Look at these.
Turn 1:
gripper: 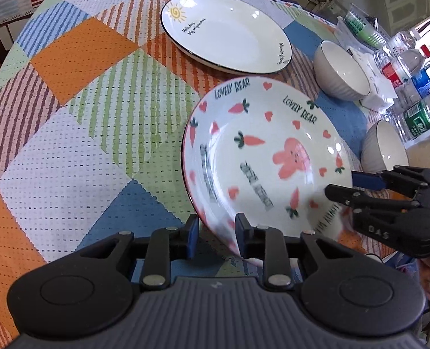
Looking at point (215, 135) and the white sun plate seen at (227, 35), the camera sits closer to point (215, 135).
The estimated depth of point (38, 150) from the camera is 0.16 m.
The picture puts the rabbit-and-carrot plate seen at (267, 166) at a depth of 0.20 m.
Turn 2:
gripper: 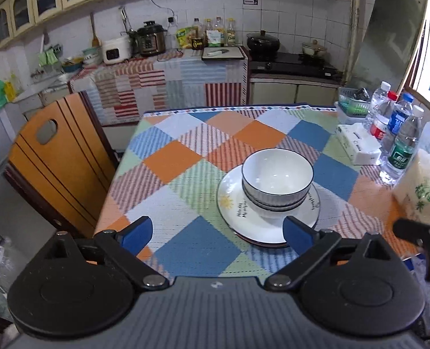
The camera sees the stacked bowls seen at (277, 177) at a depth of 0.35 m.
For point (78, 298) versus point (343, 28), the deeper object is point (343, 28).
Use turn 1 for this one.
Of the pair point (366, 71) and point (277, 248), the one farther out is point (366, 71).
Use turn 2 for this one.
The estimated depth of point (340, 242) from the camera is 0.08 m.
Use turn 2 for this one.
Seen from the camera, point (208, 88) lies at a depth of 1.34 m.
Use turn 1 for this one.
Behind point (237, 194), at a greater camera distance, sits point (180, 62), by 0.06 m.
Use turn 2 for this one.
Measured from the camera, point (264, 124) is 0.65 m away.
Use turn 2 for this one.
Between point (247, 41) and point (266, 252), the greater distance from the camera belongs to point (247, 41).
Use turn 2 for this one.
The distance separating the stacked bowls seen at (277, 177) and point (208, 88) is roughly 1.15 m.
